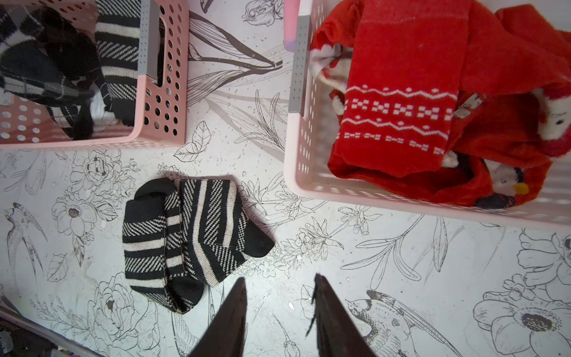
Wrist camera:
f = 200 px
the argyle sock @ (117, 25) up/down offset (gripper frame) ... 5 inches up
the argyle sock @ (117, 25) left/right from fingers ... 8 inches to the left
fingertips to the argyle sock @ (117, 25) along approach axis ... 9 inches
